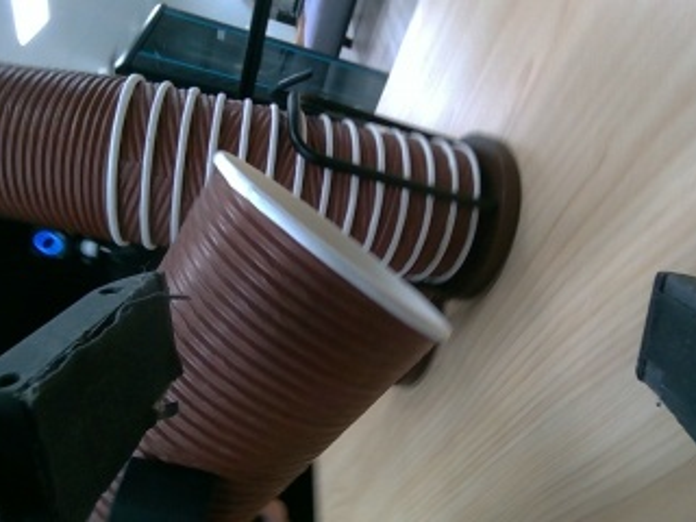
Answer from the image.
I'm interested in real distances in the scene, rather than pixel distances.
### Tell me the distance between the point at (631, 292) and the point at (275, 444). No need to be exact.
around 15 cm

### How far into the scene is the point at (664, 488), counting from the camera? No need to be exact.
around 15 cm

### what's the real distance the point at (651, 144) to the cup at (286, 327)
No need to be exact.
around 16 cm

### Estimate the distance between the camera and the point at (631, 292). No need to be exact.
around 18 cm

